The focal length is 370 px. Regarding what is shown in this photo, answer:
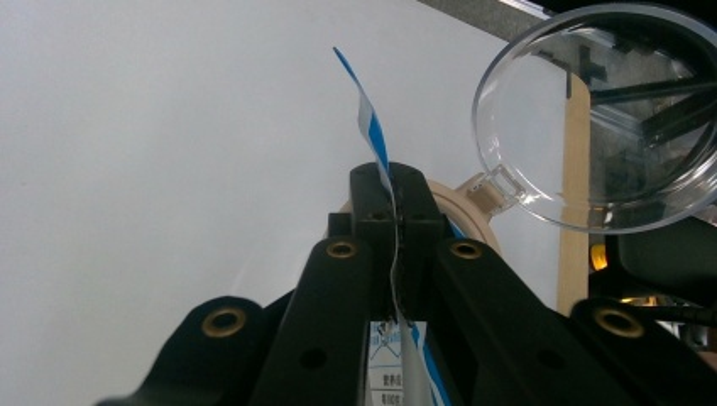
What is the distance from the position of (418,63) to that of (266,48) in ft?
0.412

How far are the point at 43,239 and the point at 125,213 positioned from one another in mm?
41

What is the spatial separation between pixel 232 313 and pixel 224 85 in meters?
0.232

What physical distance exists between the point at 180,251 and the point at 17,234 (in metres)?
0.082

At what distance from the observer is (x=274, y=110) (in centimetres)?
26.2

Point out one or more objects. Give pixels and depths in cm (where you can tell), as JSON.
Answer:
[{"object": "clear round lid", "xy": [601, 119]}, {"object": "beige round container", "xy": [474, 213], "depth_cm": 16.5}]

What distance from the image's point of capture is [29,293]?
190 mm

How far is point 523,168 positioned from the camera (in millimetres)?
305

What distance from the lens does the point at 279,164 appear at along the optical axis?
24.9 centimetres

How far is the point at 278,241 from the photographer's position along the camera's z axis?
0.762 ft

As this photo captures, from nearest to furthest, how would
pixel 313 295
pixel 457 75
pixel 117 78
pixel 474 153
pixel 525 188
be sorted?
pixel 313 295
pixel 525 188
pixel 117 78
pixel 474 153
pixel 457 75

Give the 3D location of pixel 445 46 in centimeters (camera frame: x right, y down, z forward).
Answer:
(7.8, -14.0, 32.6)

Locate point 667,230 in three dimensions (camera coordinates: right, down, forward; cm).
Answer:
(31.4, 2.8, 37.0)

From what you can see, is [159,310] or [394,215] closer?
[394,215]

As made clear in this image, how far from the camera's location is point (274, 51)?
27.8cm

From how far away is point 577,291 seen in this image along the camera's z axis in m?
0.284

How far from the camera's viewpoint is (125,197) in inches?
8.55

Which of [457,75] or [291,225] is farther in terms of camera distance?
[457,75]
